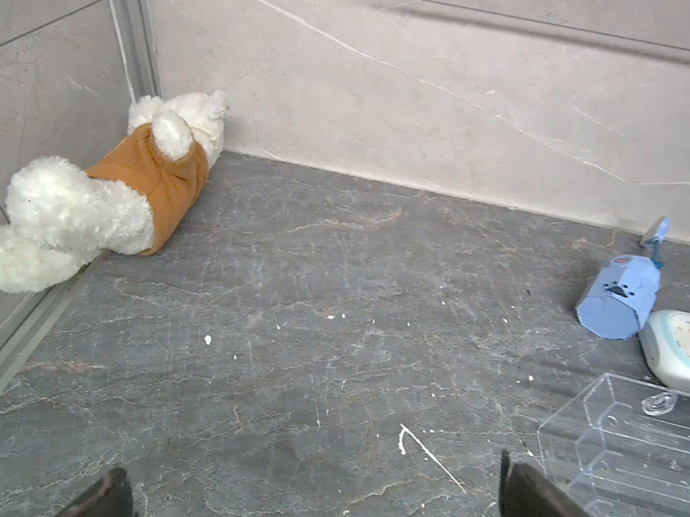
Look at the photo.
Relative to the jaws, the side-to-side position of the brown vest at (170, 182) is 15.5 cm to the left.
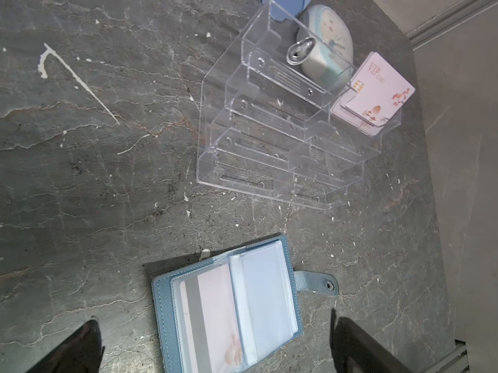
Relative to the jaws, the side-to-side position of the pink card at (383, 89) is 17.0 cm to the right.
